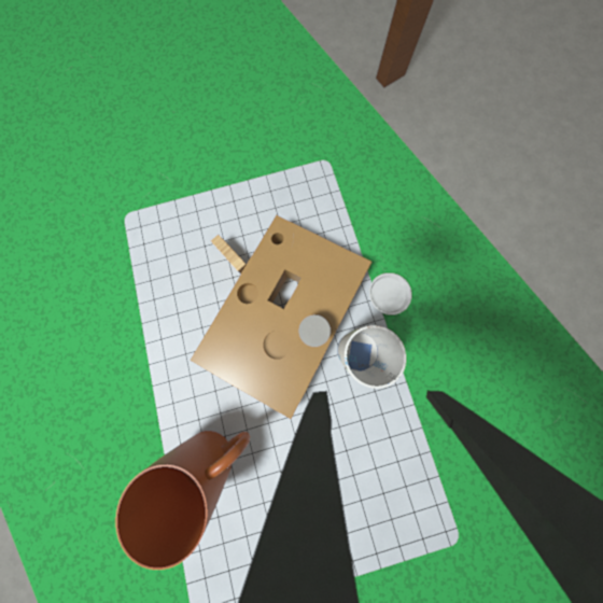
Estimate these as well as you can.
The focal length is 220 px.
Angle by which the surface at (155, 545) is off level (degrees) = 87
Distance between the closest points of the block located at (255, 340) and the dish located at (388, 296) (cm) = 1.5
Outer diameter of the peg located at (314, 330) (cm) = 3.2
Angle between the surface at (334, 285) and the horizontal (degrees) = 0
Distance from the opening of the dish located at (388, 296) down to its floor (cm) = 0.7
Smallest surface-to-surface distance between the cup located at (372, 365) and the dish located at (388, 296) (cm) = 3.2
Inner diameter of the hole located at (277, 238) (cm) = 1.6
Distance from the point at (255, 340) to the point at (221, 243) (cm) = 13.0
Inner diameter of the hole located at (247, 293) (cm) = 2.5
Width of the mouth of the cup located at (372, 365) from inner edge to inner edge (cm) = 5.3
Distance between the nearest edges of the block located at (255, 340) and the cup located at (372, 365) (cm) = 1.1
